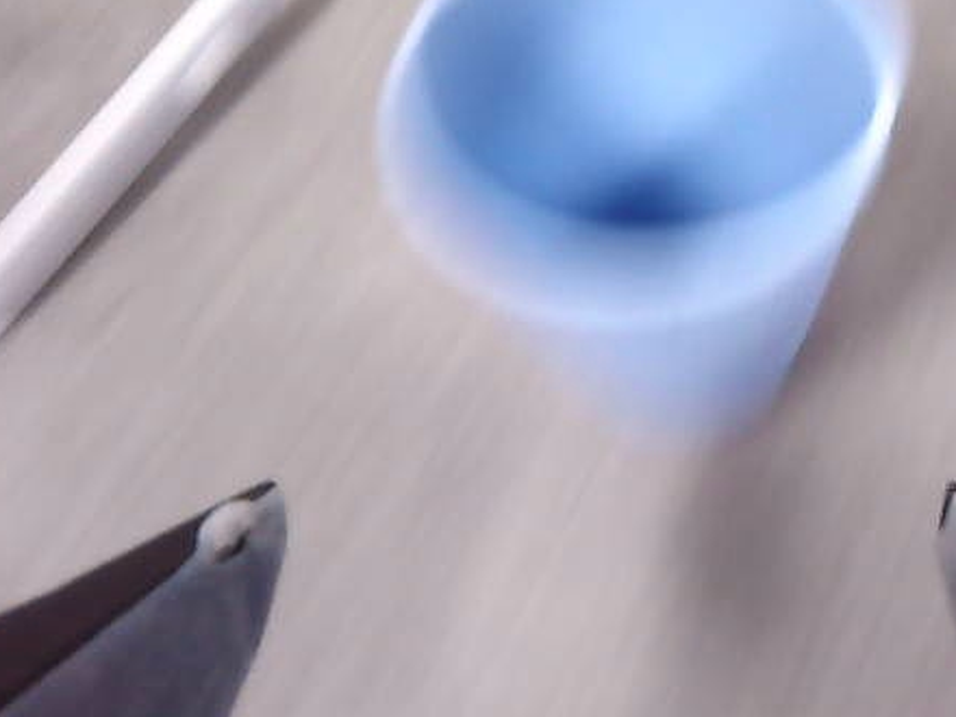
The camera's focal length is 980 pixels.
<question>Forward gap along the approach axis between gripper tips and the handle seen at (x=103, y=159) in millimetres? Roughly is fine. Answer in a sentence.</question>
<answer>The handle seen at (x=103, y=159) is 173 mm ahead.</answer>
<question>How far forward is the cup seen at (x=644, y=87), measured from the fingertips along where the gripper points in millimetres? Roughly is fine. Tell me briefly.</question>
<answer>About 100 mm.</answer>
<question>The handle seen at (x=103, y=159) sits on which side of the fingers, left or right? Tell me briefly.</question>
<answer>Hmm, left.</answer>
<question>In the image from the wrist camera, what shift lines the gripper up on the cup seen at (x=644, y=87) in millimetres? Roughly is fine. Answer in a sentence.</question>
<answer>Jog 7 mm right and 42 mm up.</answer>
